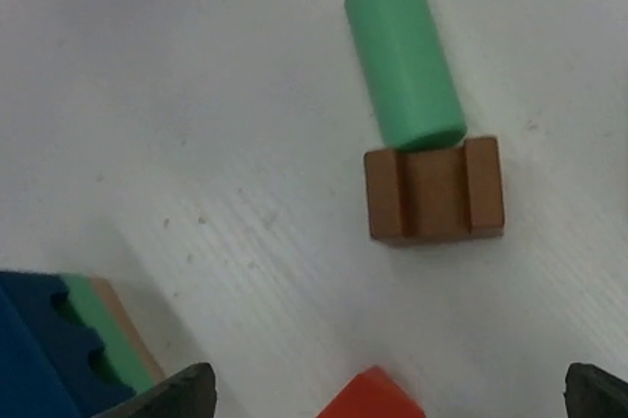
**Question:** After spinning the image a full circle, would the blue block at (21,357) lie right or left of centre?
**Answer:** Left

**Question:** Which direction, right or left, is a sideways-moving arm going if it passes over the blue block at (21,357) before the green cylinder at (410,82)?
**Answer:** Right

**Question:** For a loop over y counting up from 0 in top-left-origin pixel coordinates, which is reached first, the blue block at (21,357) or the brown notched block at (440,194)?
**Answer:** The brown notched block

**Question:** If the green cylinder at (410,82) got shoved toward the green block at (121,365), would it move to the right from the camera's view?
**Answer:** No

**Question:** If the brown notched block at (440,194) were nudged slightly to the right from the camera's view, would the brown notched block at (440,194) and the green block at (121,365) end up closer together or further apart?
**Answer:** Further apart

